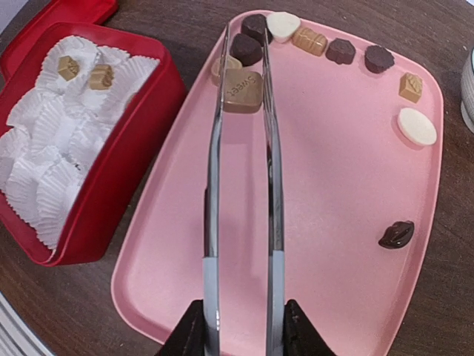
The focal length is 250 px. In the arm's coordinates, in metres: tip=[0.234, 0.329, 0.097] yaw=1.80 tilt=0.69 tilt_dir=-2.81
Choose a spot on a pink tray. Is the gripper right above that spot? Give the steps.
Pink tray: pixel (356, 178)
Spot straight below the gripper: (254, 282)
Error right in the image ~ 0.082 m
Error up in the image ~ 0.073 m
Image right, in the arm's axes = (cos(yaw), sin(yaw)) = (cos(1.80), sin(1.80)) = (-0.227, 0.974)
Image up, in the arm's axes = (-sin(yaw), cos(yaw)) = (-0.974, -0.227)
Move = error right * image right + error up * image up = 0.082 * (-0.227, 0.974) + 0.073 * (-0.974, -0.227) = (-0.090, 0.063) m
New position = tip + move = (0.234, 0.329) + (-0.090, 0.063) = (0.144, 0.392) m
Distance to move = sqrt((-0.090)**2 + 0.063**2) = 0.110 m
Lined up (within 0.02 m)? 0.110 >= 0.02, so no
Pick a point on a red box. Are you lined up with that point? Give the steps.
Red box: pixel (138, 133)
Spot straight below the gripper: (254, 282)
Error right in the image ~ -0.077 m
Error up in the image ~ 0.102 m
Image right, in the arm's axes = (cos(yaw), sin(yaw)) = (cos(1.80), sin(1.80)) = (-0.227, 0.974)
Image up, in the arm's axes = (-sin(yaw), cos(yaw)) = (-0.974, -0.227)
Move = error right * image right + error up * image up = -0.077 * (-0.227, 0.974) + 0.102 * (-0.974, -0.227) = (-0.082, -0.098) m
New position = tip + move = (0.234, 0.329) + (-0.082, -0.098) = (0.152, 0.231) m
Distance to move = sqrt((-0.082)**2 + (-0.098)**2) = 0.128 m
Lined up (within 0.02 m)? 0.128 >= 0.02, so no
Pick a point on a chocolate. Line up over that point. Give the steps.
Chocolate: pixel (398, 233)
Spot straight below the gripper: (254, 282)
Error right in the image ~ 0.109 m
Error up in the image ~ 0.028 m
Image right, in the arm's axes = (cos(yaw), sin(yaw)) = (cos(1.80), sin(1.80)) = (-0.227, 0.974)
Image up, in the arm's axes = (-sin(yaw), cos(yaw)) = (-0.974, -0.227)
Move = error right * image right + error up * image up = 0.109 * (-0.227, 0.974) + 0.028 * (-0.974, -0.227) = (-0.052, 0.100) m
New position = tip + move = (0.234, 0.329) + (-0.052, 0.100) = (0.182, 0.429) m
Distance to move = sqrt((-0.052)**2 + 0.100**2) = 0.113 m
Lined up before moving (within 0.02 m)? 0.113 >= 0.02, so no
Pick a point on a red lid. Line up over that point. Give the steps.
Red lid: pixel (91, 11)
Spot straight below the gripper: (254, 282)
Error right in the image ~ -0.215 m
Error up in the image ~ 0.321 m
Image right, in the arm's axes = (cos(yaw), sin(yaw)) = (cos(1.80), sin(1.80)) = (-0.227, 0.974)
Image up, in the arm's axes = (-sin(yaw), cos(yaw)) = (-0.974, -0.227)
Move = error right * image right + error up * image up = -0.215 * (-0.227, 0.974) + 0.321 * (-0.974, -0.227) = (-0.264, -0.282) m
New position = tip + move = (0.234, 0.329) + (-0.264, -0.282) = (-0.030, 0.047) m
Distance to move = sqrt((-0.264)**2 + (-0.282)**2) = 0.386 m
Lined up before moving (within 0.02 m)? 0.386 >= 0.02, so no
